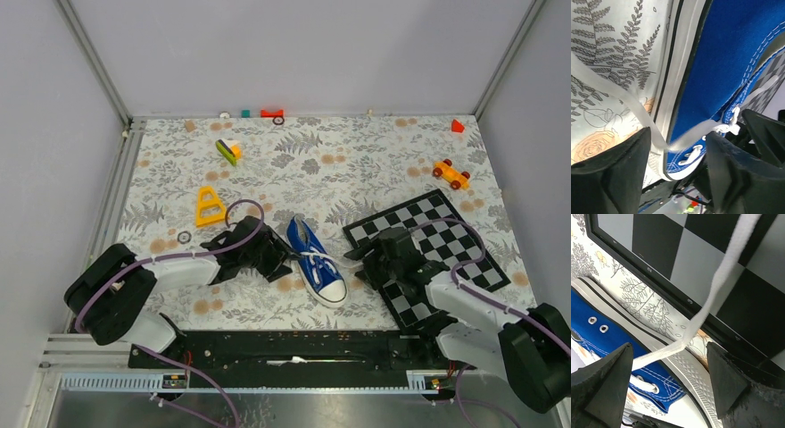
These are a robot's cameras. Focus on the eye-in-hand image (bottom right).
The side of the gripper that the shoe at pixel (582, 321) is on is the left.
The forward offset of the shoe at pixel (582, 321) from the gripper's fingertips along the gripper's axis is 53 mm.
